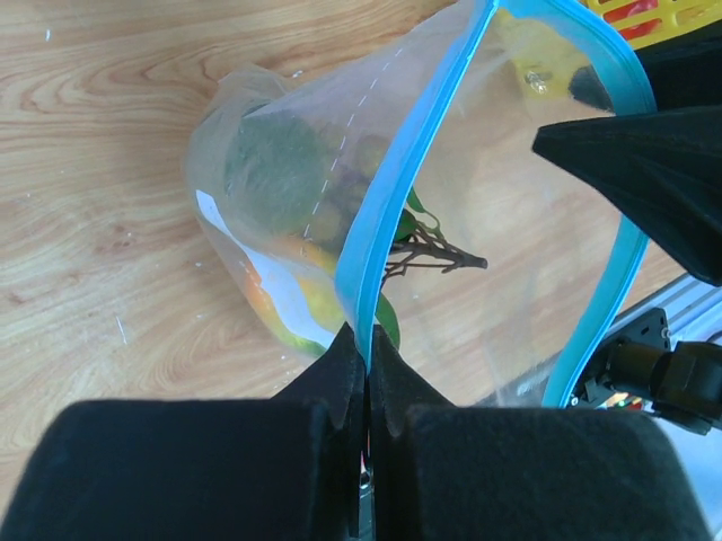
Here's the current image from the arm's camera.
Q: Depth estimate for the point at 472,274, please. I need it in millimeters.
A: 443 mm
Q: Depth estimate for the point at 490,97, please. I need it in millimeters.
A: 430 mm
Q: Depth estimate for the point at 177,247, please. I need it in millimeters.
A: 326 mm
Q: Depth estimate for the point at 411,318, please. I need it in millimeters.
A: 418 mm
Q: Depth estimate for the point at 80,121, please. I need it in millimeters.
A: 293 mm
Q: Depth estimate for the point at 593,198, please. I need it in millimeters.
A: 506 mm
